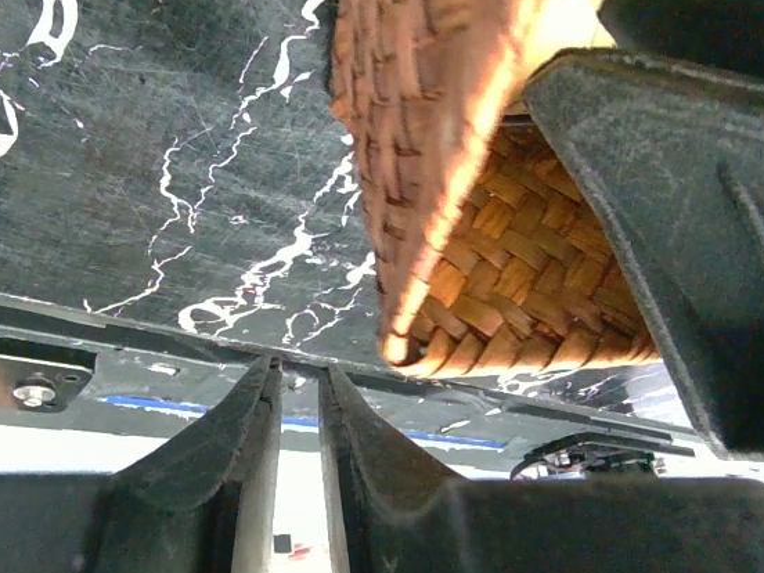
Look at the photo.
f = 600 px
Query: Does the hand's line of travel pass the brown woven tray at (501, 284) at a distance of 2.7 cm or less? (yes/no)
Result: no
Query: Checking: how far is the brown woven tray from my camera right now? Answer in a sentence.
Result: It's roughly 13.6 cm from the lens.
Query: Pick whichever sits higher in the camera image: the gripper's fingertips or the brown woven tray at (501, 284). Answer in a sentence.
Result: In the camera image, the brown woven tray at (501, 284) appears higher than the gripper's fingertips.
